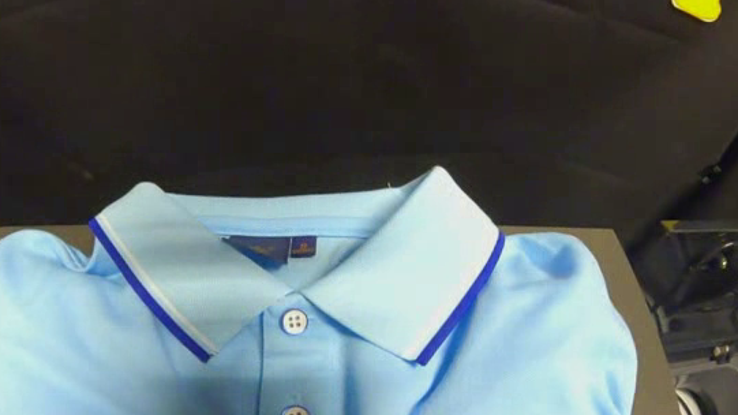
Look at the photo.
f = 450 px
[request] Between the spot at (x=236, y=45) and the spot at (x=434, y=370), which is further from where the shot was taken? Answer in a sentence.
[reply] Measured from the camera, the farther of the spot at (x=434, y=370) and the spot at (x=236, y=45) is the spot at (x=236, y=45).
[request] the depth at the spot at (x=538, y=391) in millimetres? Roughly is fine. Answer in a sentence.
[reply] In camera coordinates, the spot at (x=538, y=391) has a depth of 158 mm.
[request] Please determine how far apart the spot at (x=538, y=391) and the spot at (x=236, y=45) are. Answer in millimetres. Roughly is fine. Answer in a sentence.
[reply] The distance from the spot at (x=538, y=391) to the spot at (x=236, y=45) is 572 mm.
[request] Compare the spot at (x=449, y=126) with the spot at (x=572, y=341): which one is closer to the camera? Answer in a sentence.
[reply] Of the two, the spot at (x=449, y=126) and the spot at (x=572, y=341), the one nearest the camera is the spot at (x=572, y=341).
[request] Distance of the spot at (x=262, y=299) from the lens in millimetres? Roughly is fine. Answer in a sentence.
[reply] The spot at (x=262, y=299) is at a depth of 179 mm.
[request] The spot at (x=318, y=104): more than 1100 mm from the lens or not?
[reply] no
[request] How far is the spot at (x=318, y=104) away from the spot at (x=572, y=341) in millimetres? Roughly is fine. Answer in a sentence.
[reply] The vector from the spot at (x=318, y=104) to the spot at (x=572, y=341) has a length of 570 mm.
